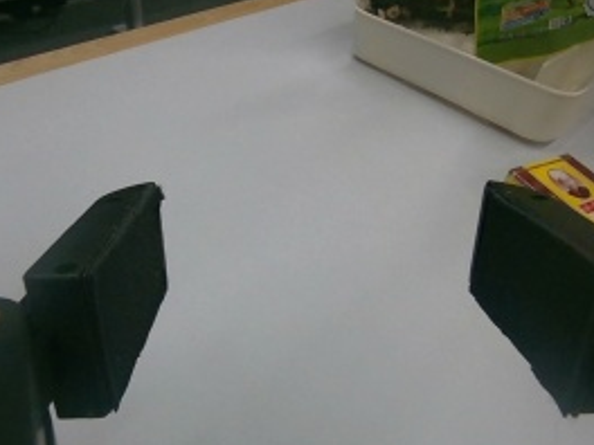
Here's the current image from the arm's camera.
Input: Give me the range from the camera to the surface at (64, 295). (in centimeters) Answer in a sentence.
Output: I'd say 7.1 cm.
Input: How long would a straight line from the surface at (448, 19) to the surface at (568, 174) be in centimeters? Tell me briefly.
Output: Best guess: 20.5 cm.
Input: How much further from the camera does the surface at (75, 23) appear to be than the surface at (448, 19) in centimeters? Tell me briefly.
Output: Roughly 154.8 cm.
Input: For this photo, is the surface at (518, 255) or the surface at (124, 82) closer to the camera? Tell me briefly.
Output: Should be the surface at (518, 255).
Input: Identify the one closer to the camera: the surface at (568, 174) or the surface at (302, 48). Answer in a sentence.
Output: It looks like the surface at (568, 174) is nearer.
